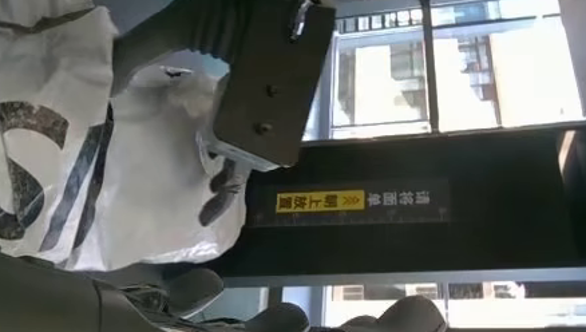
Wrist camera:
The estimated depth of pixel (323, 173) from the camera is 59.4 cm.
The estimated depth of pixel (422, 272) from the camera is 52.4 cm.
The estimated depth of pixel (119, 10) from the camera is 53.3 cm.
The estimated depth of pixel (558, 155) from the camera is 54.4 cm.
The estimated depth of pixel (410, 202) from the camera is 55.7 cm.
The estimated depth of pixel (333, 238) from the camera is 55.8 cm.
